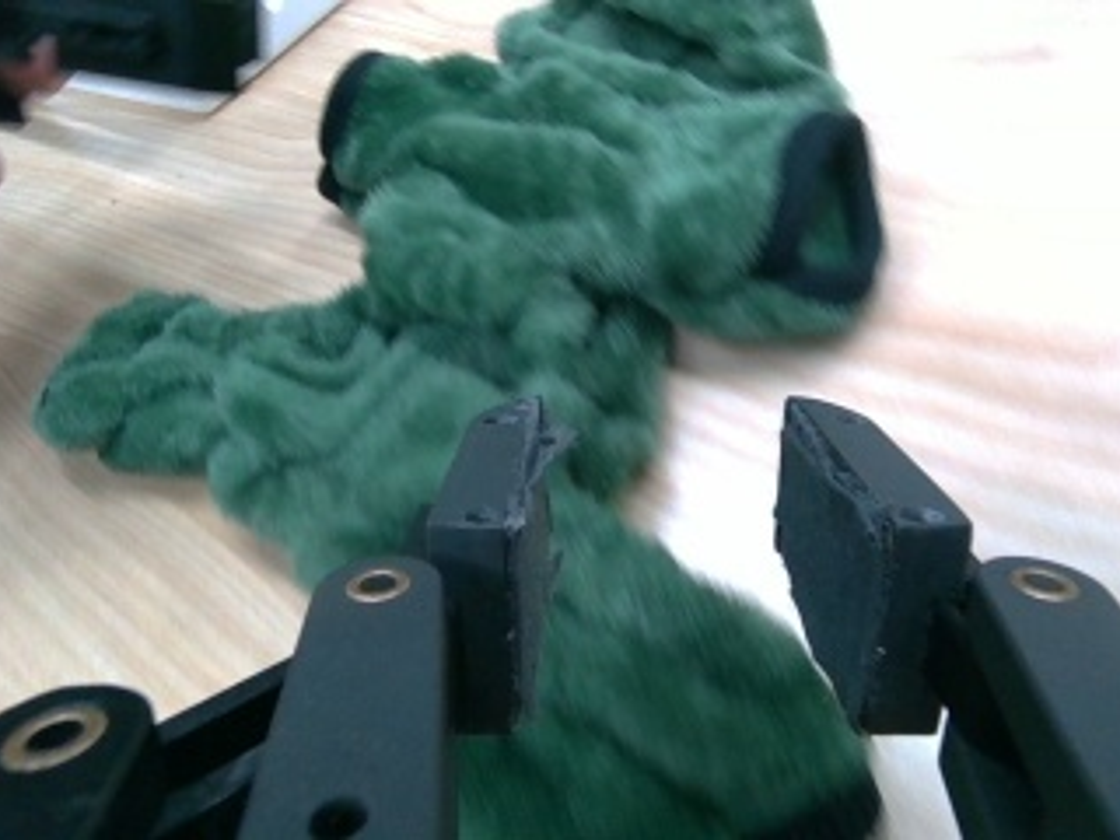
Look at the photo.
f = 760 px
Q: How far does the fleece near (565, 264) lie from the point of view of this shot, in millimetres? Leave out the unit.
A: 181
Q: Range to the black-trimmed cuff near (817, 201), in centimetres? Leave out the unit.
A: 17.5
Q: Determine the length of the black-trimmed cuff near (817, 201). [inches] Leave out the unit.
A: 1.7
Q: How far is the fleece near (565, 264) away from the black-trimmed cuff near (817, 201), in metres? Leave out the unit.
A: 0.060
